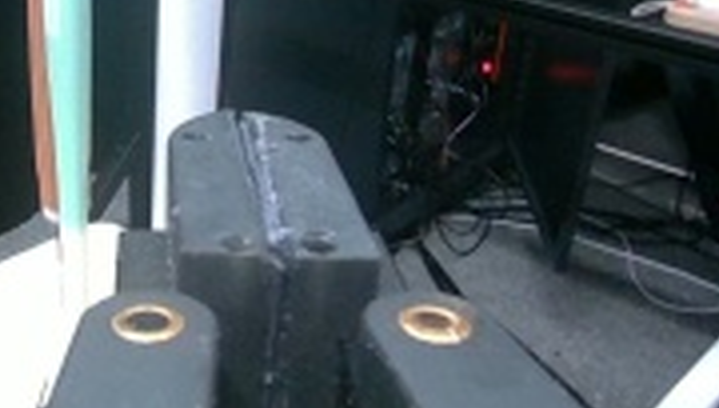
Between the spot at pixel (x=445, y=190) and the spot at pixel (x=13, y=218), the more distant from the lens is the spot at pixel (x=445, y=190).
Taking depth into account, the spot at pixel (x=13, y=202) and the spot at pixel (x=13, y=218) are 0.04 metres apart.
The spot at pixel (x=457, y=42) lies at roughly 2.12 metres from the camera.
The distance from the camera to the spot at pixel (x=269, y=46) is 1.90 metres.
